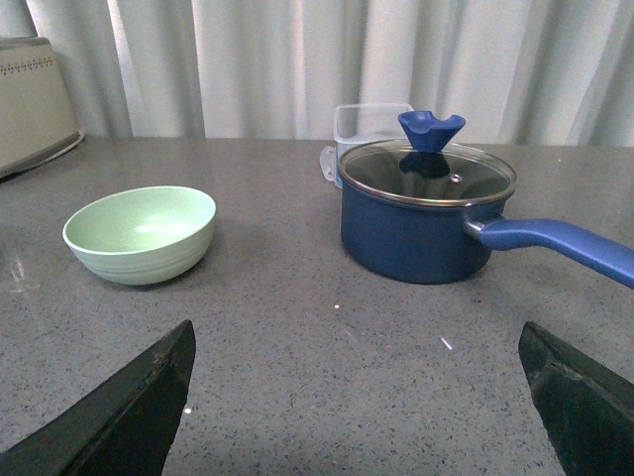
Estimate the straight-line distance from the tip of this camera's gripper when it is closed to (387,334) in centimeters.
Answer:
22.7

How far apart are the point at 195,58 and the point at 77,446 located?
793 millimetres

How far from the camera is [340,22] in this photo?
26.22 inches

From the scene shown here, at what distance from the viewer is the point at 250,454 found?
23.2 cm

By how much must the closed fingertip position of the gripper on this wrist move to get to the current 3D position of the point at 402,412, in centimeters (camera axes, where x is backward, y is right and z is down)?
(-15.5, 4.8, 8.7)

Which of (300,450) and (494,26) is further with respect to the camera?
(494,26)

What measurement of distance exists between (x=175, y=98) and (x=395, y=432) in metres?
0.74

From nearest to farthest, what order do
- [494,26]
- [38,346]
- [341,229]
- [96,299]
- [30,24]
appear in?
[38,346] → [96,299] → [341,229] → [494,26] → [30,24]

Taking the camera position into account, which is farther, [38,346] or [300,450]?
[38,346]

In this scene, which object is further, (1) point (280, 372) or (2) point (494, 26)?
(2) point (494, 26)

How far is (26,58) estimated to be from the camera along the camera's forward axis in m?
0.63

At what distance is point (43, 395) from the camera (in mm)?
267

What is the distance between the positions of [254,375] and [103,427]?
0.23 m

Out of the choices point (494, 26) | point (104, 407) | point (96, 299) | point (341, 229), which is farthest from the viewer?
point (494, 26)

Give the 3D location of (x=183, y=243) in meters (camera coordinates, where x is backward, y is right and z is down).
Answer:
(-0.340, -0.115, 0.001)

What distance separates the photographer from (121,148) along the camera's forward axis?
734 millimetres

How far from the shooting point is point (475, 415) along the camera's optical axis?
25.3 cm

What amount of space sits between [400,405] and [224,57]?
670mm

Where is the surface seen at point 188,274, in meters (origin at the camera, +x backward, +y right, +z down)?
(-0.387, -0.126, 0.031)

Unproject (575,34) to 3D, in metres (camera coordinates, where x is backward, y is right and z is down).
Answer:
(-0.667, 0.440, -0.356)

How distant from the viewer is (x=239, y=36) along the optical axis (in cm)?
69.9

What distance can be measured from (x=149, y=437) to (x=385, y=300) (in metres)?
0.29

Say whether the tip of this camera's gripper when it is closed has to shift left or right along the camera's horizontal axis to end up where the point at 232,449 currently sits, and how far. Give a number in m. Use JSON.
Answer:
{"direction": "left", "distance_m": 0.059}

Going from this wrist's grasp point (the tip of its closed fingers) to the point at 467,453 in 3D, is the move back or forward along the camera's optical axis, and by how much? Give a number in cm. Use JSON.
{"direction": "forward", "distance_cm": 13.0}

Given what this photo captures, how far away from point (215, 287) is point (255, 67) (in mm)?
517

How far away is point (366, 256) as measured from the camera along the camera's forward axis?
1.264ft

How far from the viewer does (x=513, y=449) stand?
0.765 feet
